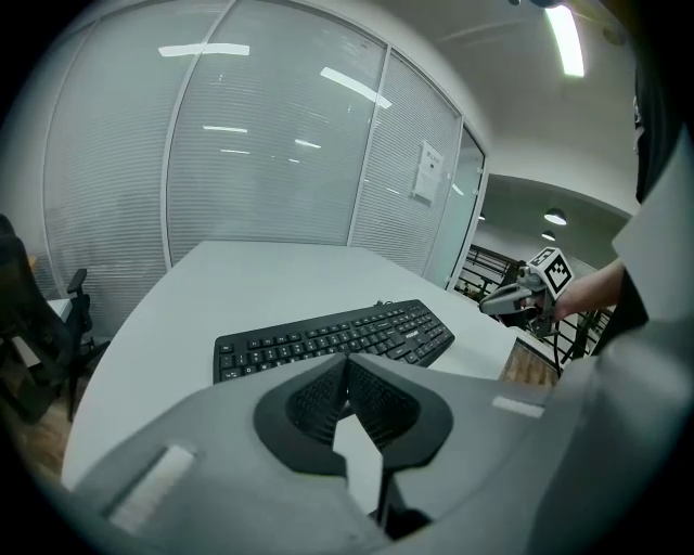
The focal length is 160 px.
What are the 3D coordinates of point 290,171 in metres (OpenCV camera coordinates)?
(-0.311, -0.579, 0.794)

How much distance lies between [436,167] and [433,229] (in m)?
0.637

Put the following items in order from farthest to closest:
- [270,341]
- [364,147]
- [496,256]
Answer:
1. [496,256]
2. [364,147]
3. [270,341]

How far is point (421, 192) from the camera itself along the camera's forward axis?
1.324 m

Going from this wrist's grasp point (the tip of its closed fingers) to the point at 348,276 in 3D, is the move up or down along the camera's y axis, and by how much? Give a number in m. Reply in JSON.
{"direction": "up", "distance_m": 0.049}

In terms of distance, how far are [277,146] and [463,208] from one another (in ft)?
7.438

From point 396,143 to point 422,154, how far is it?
0.325m

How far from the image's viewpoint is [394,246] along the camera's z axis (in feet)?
4.668

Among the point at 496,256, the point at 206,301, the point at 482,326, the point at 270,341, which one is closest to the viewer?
the point at 270,341

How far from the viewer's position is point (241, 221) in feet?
2.552

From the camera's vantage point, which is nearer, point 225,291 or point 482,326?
point 225,291

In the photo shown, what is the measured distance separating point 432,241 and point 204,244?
1.976 metres

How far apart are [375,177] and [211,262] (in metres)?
1.109

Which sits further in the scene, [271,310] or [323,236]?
[323,236]

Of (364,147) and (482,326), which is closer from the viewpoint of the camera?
(482,326)

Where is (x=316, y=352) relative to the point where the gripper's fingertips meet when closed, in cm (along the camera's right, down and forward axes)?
(-5.2, 6.0, 11.6)

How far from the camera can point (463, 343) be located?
0.350 metres

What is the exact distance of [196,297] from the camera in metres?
0.308

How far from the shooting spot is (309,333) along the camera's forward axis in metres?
0.255

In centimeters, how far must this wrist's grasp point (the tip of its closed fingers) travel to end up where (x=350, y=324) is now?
19.0

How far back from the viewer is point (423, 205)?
1403 mm

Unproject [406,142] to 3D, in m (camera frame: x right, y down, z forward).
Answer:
(0.472, -1.055, 1.039)

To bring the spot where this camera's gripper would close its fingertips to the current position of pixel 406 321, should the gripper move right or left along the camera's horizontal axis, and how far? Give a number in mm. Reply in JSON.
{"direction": "right", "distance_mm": 122}

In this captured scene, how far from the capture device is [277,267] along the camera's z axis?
0.577 m

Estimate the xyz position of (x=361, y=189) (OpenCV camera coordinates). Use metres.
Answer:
(0.105, -0.592, 1.036)

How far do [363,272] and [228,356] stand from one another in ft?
1.915

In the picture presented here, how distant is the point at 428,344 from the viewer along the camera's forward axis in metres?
0.300
